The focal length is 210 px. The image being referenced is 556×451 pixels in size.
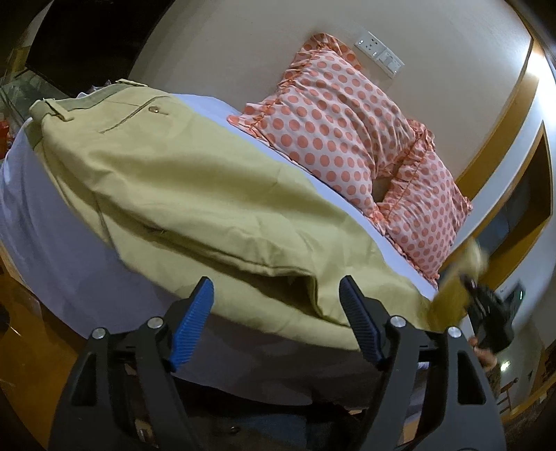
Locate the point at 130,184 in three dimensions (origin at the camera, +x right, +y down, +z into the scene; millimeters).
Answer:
(-95, -27, 112)

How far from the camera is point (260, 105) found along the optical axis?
1.639 ft

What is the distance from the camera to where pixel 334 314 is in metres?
0.174

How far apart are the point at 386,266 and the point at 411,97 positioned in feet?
2.069

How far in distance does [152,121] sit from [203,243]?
0.430 ft

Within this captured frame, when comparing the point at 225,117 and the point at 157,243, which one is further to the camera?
the point at 225,117

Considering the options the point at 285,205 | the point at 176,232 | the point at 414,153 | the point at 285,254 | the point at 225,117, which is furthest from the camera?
the point at 414,153

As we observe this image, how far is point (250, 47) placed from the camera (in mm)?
516

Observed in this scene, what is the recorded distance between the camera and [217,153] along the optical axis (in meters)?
0.184

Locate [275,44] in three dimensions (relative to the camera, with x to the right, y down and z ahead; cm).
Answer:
(-0.8, -59.9, 50.9)

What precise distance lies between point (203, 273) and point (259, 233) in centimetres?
5.3

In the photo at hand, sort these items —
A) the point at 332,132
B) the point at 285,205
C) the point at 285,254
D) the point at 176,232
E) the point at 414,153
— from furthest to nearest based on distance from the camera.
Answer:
1. the point at 414,153
2. the point at 332,132
3. the point at 285,205
4. the point at 285,254
5. the point at 176,232

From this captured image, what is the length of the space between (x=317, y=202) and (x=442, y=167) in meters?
0.650

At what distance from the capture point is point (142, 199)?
113 millimetres

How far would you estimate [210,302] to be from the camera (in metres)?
0.105

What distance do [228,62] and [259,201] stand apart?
2.092 feet

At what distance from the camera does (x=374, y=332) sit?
0.069m

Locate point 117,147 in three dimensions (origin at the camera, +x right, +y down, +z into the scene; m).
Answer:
(-0.117, -0.058, 0.115)

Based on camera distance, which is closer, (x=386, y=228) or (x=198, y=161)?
(x=198, y=161)

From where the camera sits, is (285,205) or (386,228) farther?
(386,228)

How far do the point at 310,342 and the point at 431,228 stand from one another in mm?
664

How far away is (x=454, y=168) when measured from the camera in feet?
2.150

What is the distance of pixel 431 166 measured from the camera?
0.583m
